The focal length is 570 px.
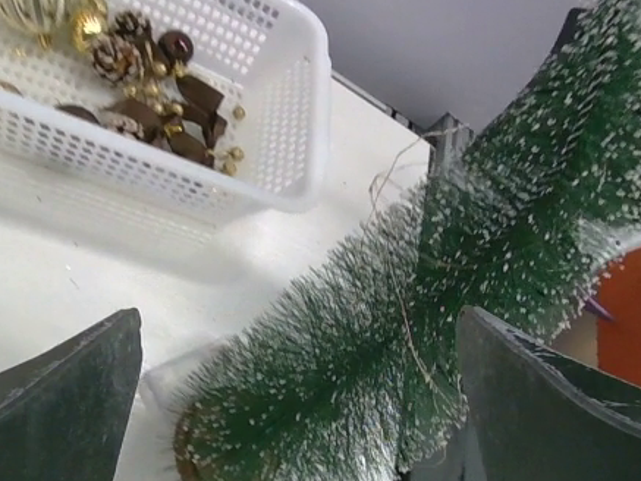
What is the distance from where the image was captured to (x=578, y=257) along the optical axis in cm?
22.9

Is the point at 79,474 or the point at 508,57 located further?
the point at 508,57

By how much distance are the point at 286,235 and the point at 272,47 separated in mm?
199

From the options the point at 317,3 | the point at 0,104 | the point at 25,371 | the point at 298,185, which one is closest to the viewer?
the point at 25,371

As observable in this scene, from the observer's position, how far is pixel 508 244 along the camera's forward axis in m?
0.24

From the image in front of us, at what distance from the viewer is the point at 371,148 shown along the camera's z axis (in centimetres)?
71.2

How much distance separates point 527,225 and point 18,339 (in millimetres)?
339

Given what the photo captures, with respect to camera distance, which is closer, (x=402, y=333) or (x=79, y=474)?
(x=79, y=474)

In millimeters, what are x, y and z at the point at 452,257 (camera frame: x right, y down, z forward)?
(57, 7, 252)

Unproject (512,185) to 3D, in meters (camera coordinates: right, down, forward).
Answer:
(0.080, -0.023, 0.240)

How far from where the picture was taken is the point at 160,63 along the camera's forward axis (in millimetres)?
533

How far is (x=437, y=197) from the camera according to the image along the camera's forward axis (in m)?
0.26

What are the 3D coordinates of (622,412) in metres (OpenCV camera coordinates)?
(0.042, 0.024, 0.080)

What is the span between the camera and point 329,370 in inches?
10.99

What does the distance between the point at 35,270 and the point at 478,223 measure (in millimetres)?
329

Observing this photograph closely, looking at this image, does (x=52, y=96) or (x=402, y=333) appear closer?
(x=402, y=333)

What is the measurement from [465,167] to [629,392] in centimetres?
17.1

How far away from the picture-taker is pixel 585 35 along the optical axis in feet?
0.76

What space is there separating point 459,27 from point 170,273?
0.50m

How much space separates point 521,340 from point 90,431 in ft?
0.29

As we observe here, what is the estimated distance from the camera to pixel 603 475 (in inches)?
3.06

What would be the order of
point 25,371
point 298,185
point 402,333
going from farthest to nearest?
point 298,185 > point 402,333 > point 25,371

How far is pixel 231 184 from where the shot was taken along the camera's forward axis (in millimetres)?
423
